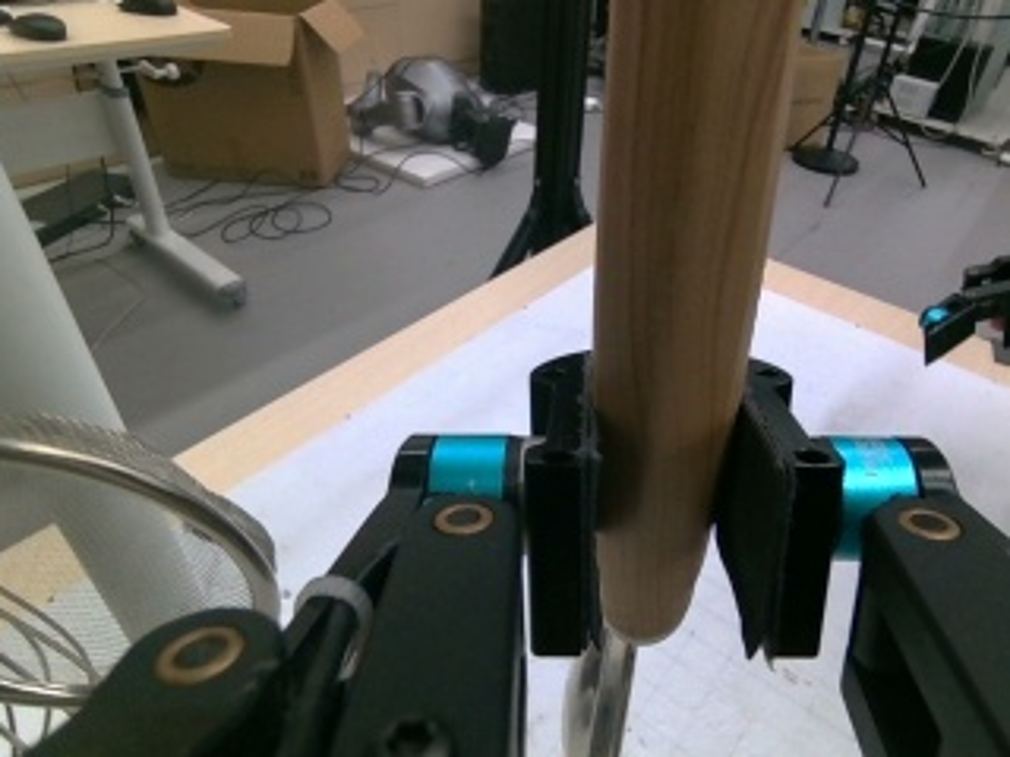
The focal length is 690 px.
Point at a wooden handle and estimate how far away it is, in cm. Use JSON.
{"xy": [702, 52], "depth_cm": 6.5}
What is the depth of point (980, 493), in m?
0.50
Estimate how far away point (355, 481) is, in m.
0.46
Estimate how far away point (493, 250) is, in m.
2.06
